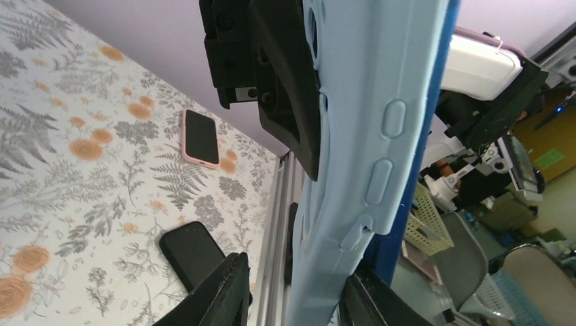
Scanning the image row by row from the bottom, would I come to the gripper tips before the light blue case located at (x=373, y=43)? Yes.
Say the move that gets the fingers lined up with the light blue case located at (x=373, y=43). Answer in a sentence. The in-plane displacement between the gripper axis and the light blue case located at (x=373, y=43) amounts to 1.5 cm right and 6.8 cm up.
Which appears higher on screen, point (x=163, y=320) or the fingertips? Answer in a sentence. The fingertips are higher in the picture.
